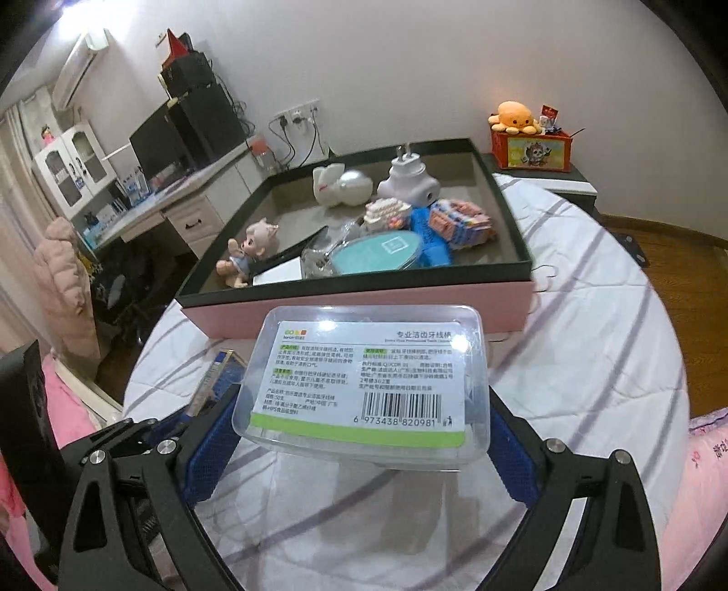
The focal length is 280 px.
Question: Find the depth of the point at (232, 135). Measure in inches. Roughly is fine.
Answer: 41 in

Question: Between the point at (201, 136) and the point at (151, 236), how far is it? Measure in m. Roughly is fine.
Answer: 1.51 m

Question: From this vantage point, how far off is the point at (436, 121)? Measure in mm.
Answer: 989 mm

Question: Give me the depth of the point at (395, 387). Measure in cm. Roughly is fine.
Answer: 9 cm

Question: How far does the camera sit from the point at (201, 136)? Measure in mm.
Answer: 891 mm

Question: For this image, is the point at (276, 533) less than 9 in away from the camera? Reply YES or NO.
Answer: YES

